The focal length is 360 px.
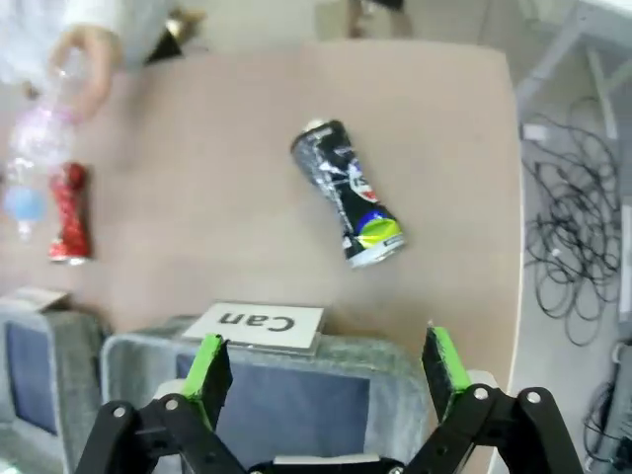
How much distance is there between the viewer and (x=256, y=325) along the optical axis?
30.0 centimetres

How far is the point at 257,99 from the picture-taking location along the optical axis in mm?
372

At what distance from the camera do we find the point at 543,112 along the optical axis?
1.115 m

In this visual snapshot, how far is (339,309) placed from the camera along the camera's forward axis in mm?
336

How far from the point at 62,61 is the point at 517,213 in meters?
0.493

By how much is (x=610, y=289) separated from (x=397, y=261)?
4.102 feet

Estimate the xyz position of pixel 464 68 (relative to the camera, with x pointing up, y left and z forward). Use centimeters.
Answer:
(19.3, -16.3, 33.8)

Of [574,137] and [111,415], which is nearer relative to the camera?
[111,415]

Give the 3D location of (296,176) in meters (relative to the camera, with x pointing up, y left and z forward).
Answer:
(0.068, 0.020, 0.356)

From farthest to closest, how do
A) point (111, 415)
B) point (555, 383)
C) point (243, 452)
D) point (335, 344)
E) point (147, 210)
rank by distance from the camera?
point (555, 383) → point (147, 210) → point (243, 452) → point (335, 344) → point (111, 415)

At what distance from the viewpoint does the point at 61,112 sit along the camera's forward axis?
0.281 meters

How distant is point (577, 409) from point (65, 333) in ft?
5.051

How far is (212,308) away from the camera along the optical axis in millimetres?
334

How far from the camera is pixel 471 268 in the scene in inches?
12.57

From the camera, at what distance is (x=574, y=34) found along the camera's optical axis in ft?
1.720

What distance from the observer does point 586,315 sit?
1031 millimetres

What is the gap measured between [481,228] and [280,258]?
198mm

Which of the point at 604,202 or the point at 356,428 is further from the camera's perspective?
the point at 604,202

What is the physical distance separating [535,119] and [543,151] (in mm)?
128

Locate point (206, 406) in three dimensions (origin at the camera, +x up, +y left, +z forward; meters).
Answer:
(-0.049, 0.033, 0.098)

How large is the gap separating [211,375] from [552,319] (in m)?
1.306

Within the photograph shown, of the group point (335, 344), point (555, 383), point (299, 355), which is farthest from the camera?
point (555, 383)

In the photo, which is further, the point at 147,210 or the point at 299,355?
the point at 147,210
